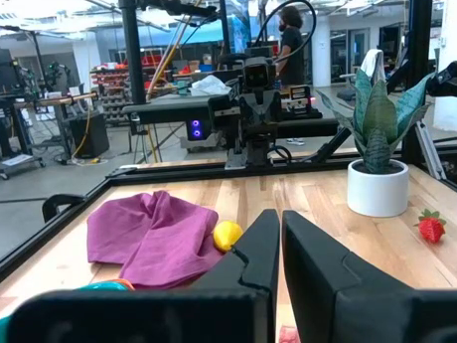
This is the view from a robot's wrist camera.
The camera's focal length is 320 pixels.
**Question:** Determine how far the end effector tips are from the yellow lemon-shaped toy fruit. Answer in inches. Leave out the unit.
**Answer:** 12.9

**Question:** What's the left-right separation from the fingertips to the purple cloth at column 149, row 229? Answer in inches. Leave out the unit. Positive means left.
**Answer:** +6.7

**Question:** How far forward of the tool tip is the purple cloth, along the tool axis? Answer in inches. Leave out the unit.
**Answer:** 13.5

